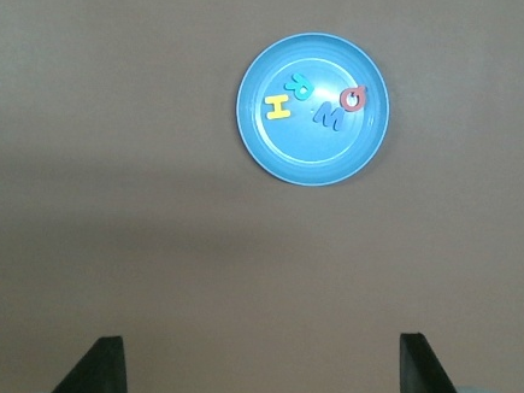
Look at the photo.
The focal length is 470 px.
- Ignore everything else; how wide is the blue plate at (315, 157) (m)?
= 0.201
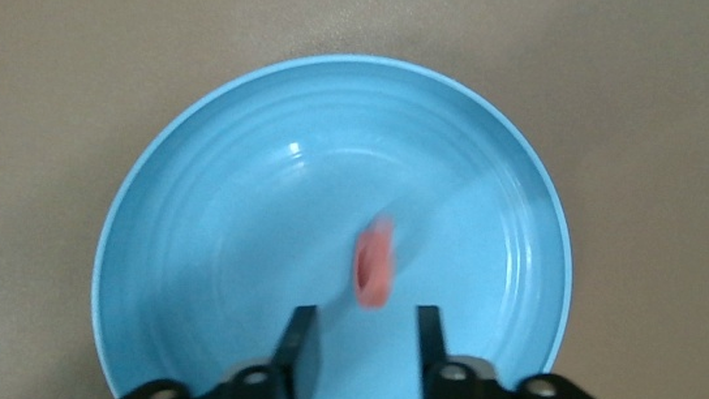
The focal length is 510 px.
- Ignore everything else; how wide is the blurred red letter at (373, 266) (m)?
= 0.018
